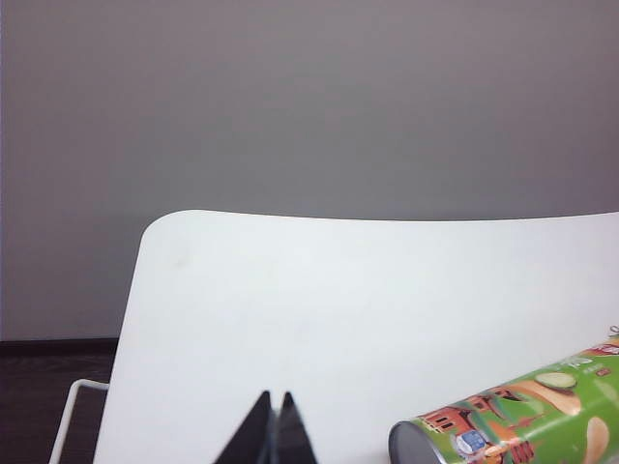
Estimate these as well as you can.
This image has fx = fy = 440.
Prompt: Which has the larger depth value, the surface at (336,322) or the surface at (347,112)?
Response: the surface at (347,112)

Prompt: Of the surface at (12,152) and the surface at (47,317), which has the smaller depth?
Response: the surface at (12,152)

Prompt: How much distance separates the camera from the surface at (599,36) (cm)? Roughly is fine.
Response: 76 cm

